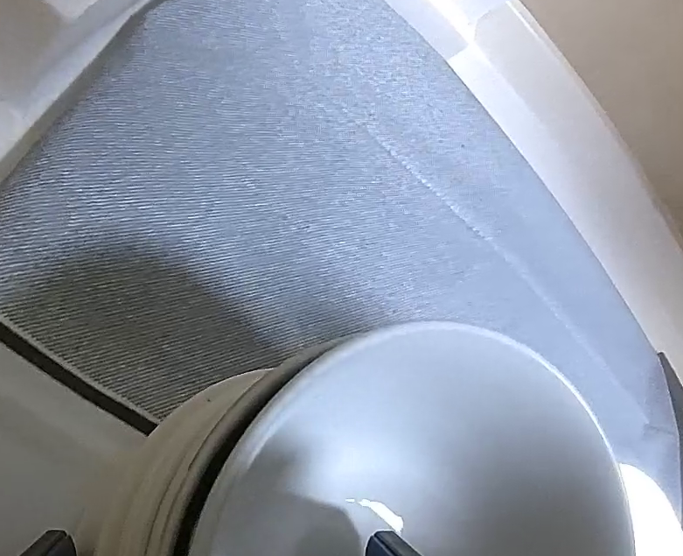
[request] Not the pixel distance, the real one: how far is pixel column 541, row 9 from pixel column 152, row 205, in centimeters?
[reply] 41.1 cm.
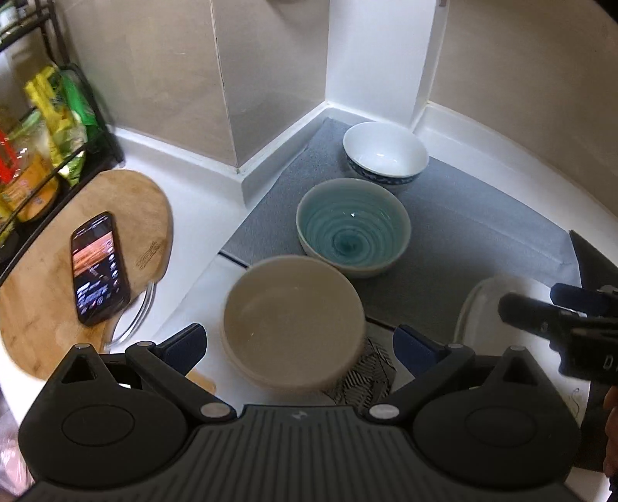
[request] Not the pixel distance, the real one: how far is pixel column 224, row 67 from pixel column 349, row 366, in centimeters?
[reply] 30.6 cm.
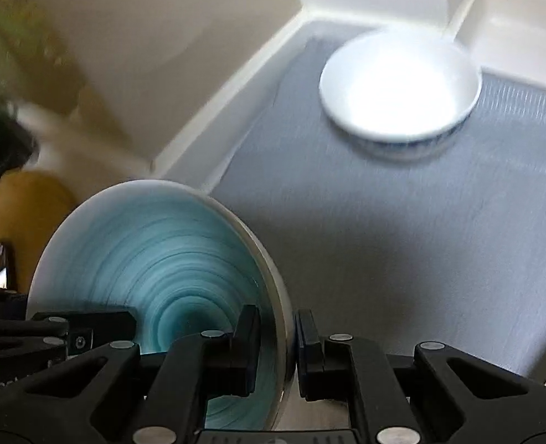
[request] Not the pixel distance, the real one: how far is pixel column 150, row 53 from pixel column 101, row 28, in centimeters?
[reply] 4.5 cm.
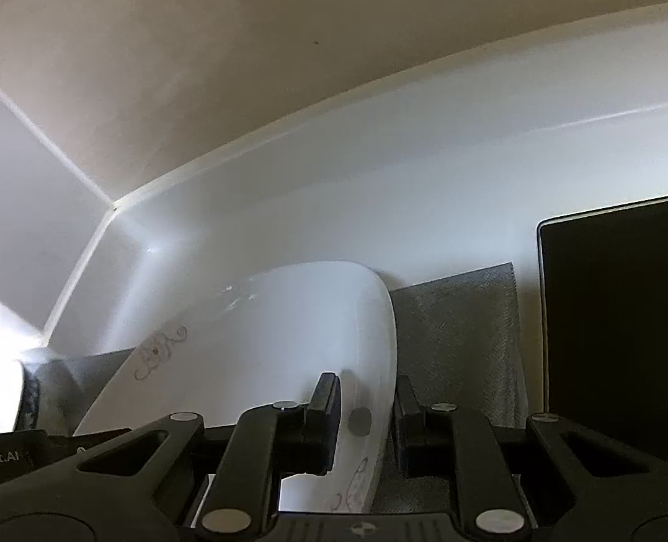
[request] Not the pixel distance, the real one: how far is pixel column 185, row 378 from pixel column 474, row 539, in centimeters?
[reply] 18.8 cm.
